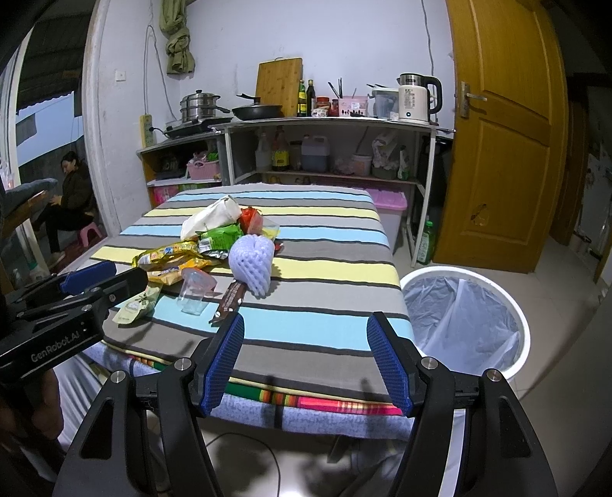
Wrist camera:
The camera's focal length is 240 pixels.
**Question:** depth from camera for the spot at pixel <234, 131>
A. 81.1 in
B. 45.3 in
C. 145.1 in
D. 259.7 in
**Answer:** B

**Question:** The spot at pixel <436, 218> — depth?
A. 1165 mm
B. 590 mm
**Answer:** A

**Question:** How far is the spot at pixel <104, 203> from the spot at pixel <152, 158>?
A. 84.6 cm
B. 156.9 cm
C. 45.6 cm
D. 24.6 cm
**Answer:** C

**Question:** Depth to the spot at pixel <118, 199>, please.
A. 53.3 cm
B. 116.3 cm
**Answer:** B

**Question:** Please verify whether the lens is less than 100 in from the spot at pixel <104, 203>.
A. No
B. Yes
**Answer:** B

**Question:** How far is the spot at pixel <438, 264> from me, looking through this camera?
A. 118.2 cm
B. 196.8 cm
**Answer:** A

